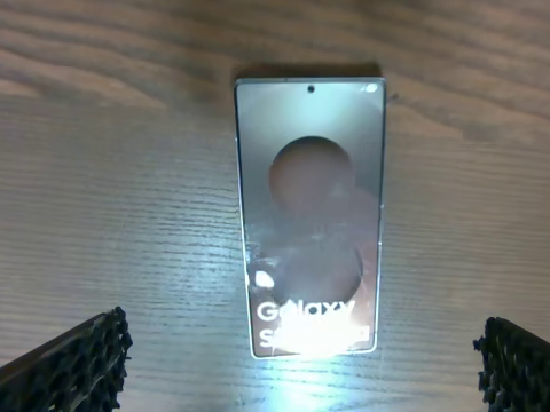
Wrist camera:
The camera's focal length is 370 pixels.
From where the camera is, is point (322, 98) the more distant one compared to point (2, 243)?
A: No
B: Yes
A
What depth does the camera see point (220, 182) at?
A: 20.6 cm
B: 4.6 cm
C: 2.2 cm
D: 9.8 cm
A
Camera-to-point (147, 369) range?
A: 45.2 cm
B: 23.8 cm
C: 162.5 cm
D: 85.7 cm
B
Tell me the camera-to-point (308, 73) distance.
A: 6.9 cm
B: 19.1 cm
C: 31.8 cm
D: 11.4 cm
B
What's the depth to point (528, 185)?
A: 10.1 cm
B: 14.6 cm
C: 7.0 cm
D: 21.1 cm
D
